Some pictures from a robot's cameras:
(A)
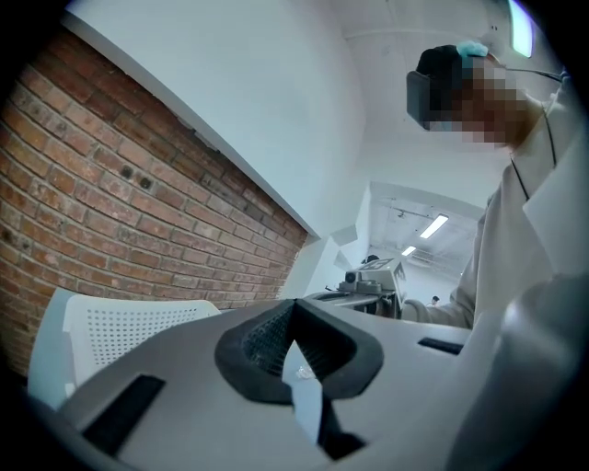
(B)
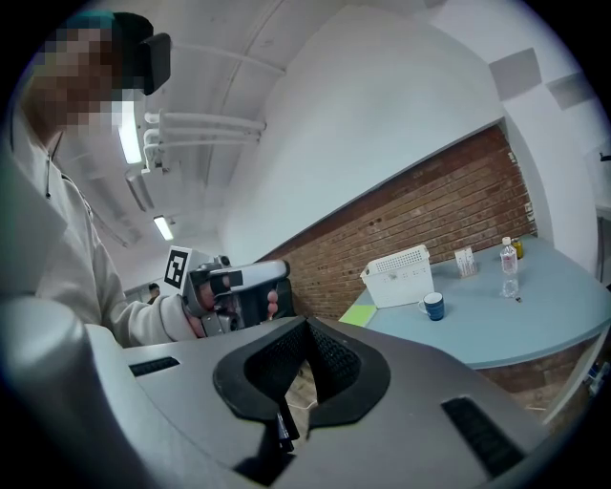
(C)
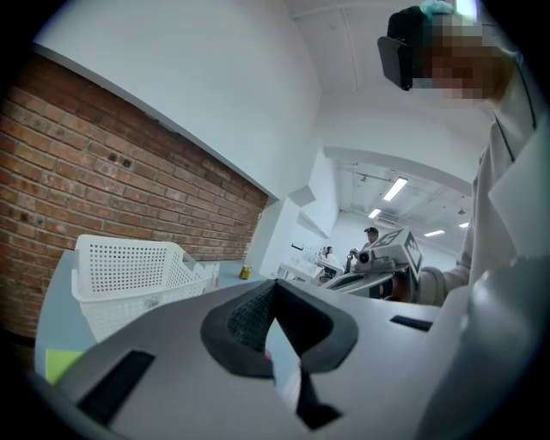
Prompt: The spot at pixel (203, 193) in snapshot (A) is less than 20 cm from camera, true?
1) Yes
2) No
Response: 2

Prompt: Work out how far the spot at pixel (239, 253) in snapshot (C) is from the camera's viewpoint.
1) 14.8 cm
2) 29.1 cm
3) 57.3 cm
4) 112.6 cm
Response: 4

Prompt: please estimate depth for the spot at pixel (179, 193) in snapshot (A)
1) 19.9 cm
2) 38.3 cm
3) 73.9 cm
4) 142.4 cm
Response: 2

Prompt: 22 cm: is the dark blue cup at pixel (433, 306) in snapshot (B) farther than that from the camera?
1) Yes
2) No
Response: 1

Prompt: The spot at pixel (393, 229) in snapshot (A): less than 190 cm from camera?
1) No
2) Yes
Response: 1

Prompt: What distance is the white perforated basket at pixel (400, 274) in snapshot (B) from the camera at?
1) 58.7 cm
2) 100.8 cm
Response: 1

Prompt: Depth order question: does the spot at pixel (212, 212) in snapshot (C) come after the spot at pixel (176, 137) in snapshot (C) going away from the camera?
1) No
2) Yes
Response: 2

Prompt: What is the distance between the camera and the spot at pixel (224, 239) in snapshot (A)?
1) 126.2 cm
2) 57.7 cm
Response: 2

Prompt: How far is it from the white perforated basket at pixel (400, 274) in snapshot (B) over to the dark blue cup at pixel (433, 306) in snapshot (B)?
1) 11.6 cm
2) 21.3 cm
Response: 2

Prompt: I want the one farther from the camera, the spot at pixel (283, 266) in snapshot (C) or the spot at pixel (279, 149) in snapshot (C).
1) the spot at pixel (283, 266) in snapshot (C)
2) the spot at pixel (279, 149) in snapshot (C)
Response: 1

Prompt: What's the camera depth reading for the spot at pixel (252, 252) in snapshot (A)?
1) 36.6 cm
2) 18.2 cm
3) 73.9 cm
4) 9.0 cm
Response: 3

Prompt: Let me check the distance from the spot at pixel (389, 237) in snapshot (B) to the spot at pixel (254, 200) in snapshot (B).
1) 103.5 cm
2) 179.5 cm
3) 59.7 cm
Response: 2

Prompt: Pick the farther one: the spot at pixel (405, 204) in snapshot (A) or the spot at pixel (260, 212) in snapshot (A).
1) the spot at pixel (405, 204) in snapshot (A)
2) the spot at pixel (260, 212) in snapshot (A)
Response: 1

